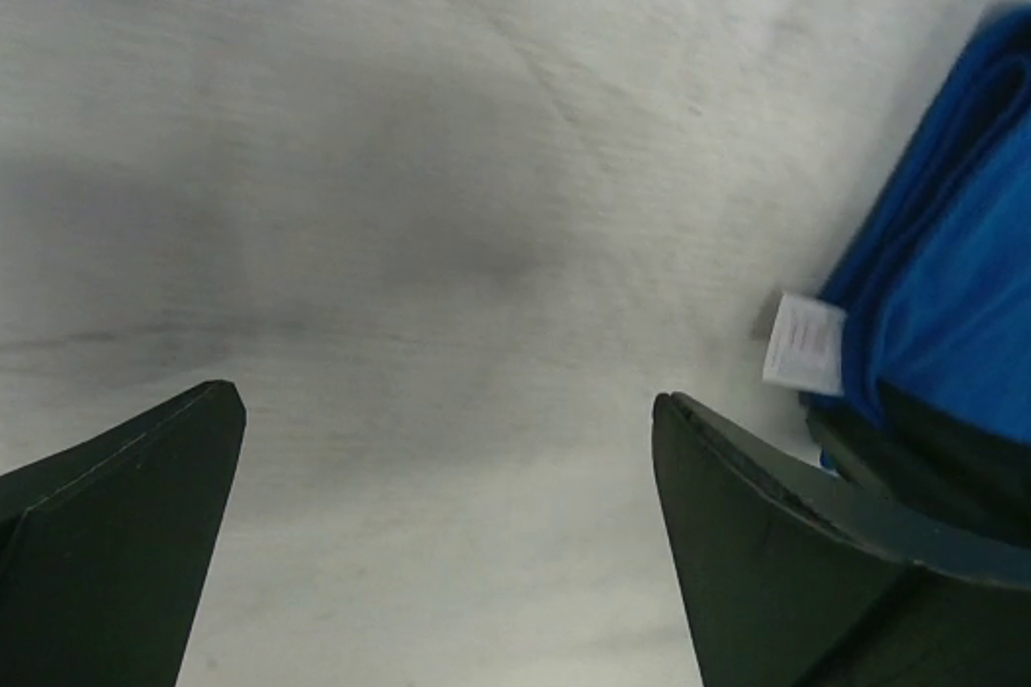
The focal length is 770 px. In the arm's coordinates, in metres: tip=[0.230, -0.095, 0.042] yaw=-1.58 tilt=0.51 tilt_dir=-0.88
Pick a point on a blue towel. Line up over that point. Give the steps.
Blue towel: at (967, 280)
Where the gripper would land: (396, 326)
Gap right in the image ≈ 0.171 m
Gap up in the image ≈ -0.017 m, ignoring height (the point only appears above the landing spot because of the viewpoint)
Image right, in the arm's axes = (cos(yaw), sin(yaw)) = (cos(-1.58), sin(-1.58)) = (-0.009, -1.000)
Image up, in the arm's axes = (-sin(yaw), cos(yaw)) = (1.000, -0.009)
Move = gap right × image right + gap up × image up = 0.171 × (-0.009, -1.000) + (-0.017) × (1.000, -0.009) = (-0.019, -0.171) m
New position = tip + move = (0.230, -0.095) + (-0.019, -0.171) = (0.211, -0.266) m
Distance to move = √((-0.019)² + (-0.171)²) = 0.172 m
Lined up before moving (within 0.02 m)? 0.172 ≥ 0.02, so no
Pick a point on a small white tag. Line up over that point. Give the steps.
Small white tag: at (806, 343)
Where the gripper would land: (396, 326)
Gap right in the image ≈ 0.118 m
Gap up in the image ≈ -0.030 m
Image right, in the arm's axes = (cos(yaw), sin(yaw)) = (cos(-1.58), sin(-1.58)) = (-0.009, -1.000)
Image up, in the arm's axes = (-sin(yaw), cos(yaw)) = (1.000, -0.009)
Move = gap right × image right + gap up × image up = 0.118 × (-0.009, -1.000) + (-0.030) × (1.000, -0.009) = (-0.031, -0.118) m
New position = tip + move = (0.230, -0.095) + (-0.031, -0.118) = (0.199, -0.213) m
Distance to move = √((-0.031)² + (-0.118)²) = 0.122 m
Lined up before moving (within 0.02 m)? 0.122 ≥ 0.02, so no
